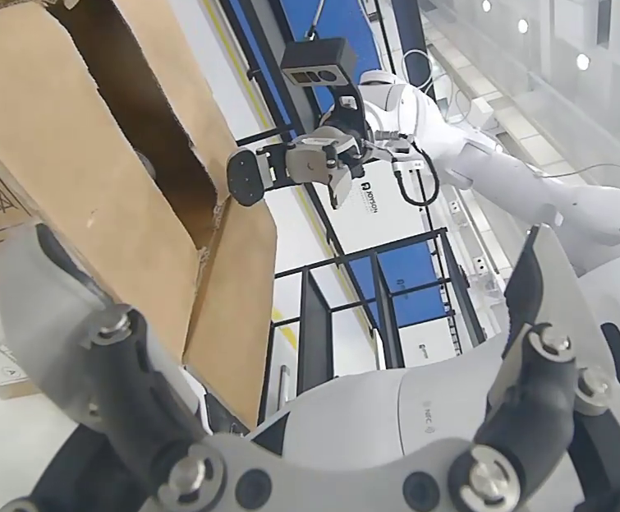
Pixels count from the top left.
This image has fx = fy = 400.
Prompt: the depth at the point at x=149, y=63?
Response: 32.1 cm.

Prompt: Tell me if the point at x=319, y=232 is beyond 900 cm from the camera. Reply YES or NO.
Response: NO.

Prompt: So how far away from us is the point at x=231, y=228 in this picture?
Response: 41.2 cm.

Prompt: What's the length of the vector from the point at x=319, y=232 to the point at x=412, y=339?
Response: 160.6 cm.

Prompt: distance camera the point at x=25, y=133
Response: 20.0 cm.

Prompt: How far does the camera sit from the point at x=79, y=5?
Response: 28.9 cm.

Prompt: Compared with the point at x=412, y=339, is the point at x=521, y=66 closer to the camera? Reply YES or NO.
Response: NO.

